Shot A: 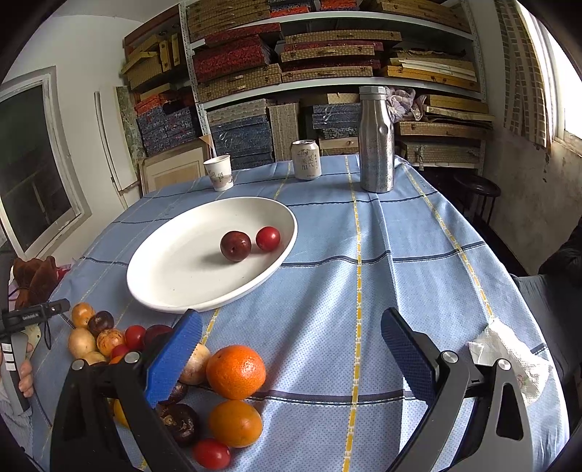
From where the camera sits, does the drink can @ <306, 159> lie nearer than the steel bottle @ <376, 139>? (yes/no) no
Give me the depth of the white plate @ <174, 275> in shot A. 0.283 m
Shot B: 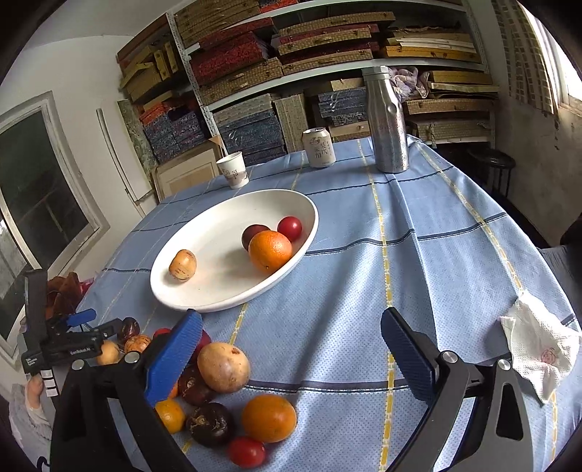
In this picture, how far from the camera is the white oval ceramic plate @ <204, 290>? 0.263 m
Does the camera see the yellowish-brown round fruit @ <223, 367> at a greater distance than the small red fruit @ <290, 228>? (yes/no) no
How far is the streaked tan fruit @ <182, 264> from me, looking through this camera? 0.272 m
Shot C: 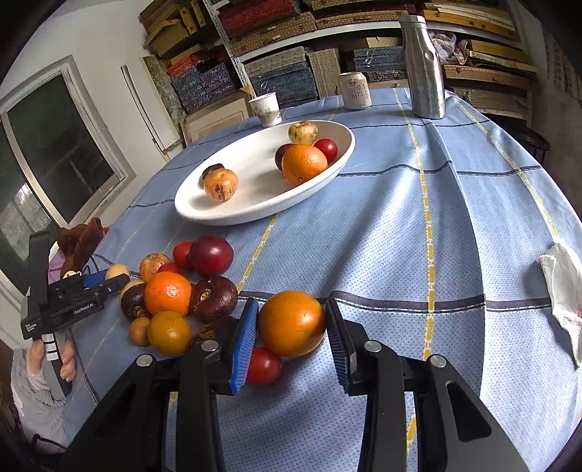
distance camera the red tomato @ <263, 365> 0.104 m
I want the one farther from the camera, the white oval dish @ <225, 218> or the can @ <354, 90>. the can
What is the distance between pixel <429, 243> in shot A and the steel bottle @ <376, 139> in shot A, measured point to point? 0.214 m
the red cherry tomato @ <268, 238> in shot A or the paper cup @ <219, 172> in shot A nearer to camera the red cherry tomato
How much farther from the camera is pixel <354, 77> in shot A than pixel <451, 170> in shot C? 0.783 m
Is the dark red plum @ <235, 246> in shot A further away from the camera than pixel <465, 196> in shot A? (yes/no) no
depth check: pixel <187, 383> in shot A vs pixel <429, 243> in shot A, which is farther pixel <429, 243> in shot A
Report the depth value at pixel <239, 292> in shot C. 0.182 m
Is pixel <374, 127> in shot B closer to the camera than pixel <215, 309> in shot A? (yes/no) no
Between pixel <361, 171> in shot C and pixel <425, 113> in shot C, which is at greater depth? pixel <425, 113> in shot C
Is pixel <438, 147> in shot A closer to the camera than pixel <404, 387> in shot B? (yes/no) no
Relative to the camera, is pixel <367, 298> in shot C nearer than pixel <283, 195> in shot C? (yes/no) yes
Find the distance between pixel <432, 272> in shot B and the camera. 0.195 m
